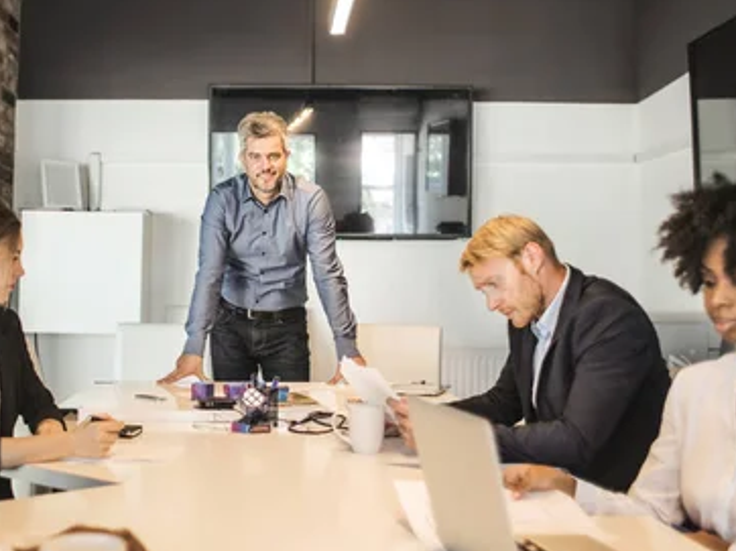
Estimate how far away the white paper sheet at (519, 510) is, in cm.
130.8
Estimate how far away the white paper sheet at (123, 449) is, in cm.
178.3
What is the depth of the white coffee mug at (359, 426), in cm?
182.5
